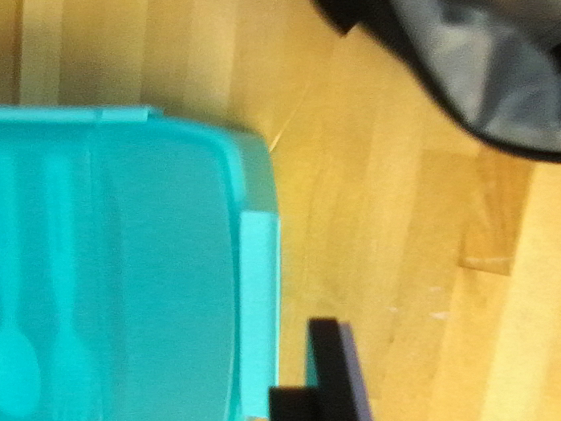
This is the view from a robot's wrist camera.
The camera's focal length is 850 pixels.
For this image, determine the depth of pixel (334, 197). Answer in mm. Approximately 477 mm
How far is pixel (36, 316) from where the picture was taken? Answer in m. Approximately 0.432 m
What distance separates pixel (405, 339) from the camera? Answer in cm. Approximately 47.4 cm
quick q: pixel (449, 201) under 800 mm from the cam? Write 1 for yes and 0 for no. 1
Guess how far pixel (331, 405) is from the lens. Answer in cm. Approximately 11.8 cm
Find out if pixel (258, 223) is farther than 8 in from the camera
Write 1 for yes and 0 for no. 1
